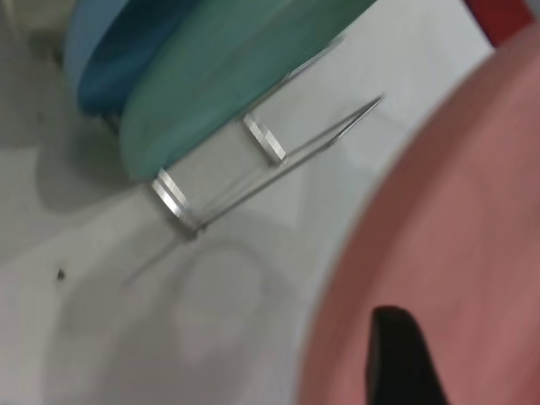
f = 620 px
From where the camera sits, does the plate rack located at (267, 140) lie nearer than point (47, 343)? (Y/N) N
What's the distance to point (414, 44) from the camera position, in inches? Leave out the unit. 21.6
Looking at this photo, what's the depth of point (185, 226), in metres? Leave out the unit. 0.342
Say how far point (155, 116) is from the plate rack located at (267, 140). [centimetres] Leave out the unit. 17.0
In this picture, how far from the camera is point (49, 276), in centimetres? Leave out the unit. 28.7
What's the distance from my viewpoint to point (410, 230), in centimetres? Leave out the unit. 14.6
